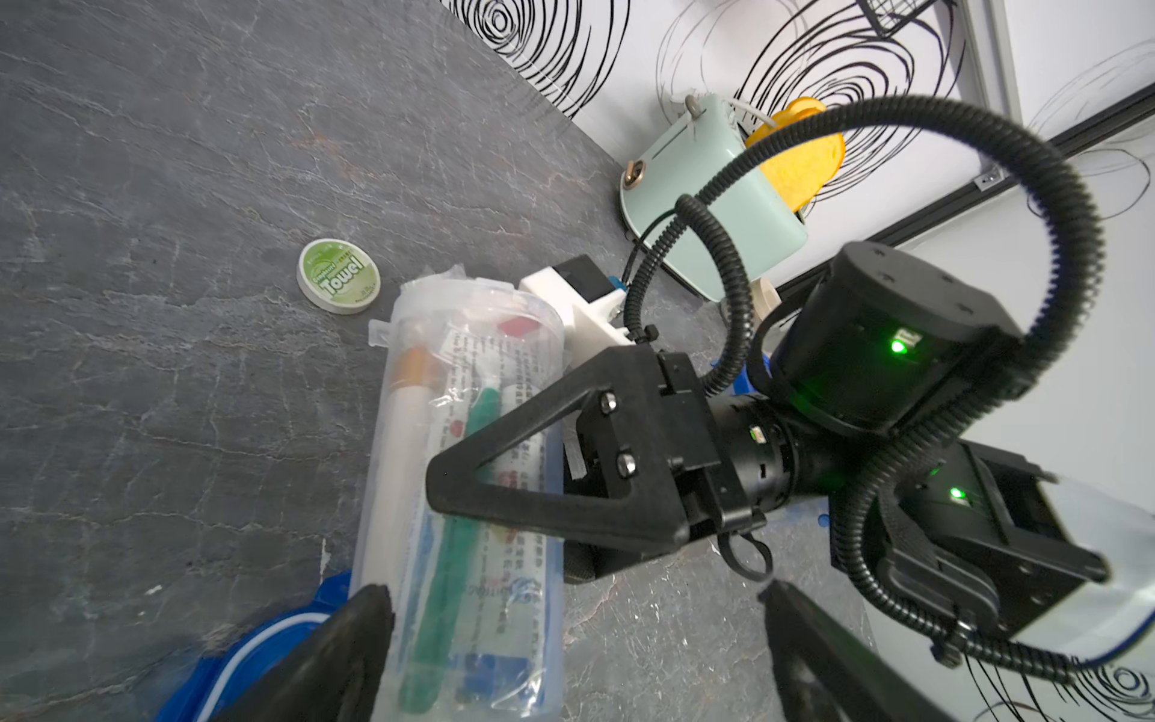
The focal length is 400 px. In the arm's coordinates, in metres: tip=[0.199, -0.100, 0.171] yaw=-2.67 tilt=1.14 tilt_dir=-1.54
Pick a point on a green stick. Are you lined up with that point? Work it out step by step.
Green stick: at (457, 526)
Spot straight below the gripper: (486, 595)
Error right in the image: about -0.010 m
Error up in the image: about 0.018 m
Image right, in the arm's axes = (cos(yaw), sin(yaw)) = (cos(-2.67), sin(-2.67)) = (-0.891, -0.454)
Image up, in the arm's axes = (-sin(yaw), cos(yaw)) = (0.454, -0.891)
Move = error right * image right + error up * image up = -0.010 * (-0.891, -0.454) + 0.018 * (0.454, -0.891) = (0.017, -0.011) m
Goal = tip + move = (0.199, -0.100) + (0.017, -0.011) = (0.216, -0.111) m
Length of the move = sqrt(0.017^2 + (-0.011)^2) = 0.02025 m
Lined up (within 0.02 m)? 0.02025 >= 0.02, so no
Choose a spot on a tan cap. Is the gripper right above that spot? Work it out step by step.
Tan cap: at (413, 367)
Spot straight below the gripper: (486, 595)
Error right in the image: about -0.026 m
Error up in the image: about 0.073 m
Image right, in the arm's axes = (cos(yaw), sin(yaw)) = (cos(-2.67), sin(-2.67)) = (-0.891, -0.454)
Image up, in the arm's axes = (-sin(yaw), cos(yaw)) = (0.454, -0.891)
Move = error right * image right + error up * image up = -0.026 * (-0.891, -0.454) + 0.073 * (0.454, -0.891) = (0.056, -0.053) m
Goal = tip + move = (0.199, -0.100) + (0.056, -0.053) = (0.255, -0.153) m
Length of the move = sqrt(0.056^2 + (-0.053)^2) = 0.077 m
Lined up (within 0.02 m)? 0.077 >= 0.02, so no
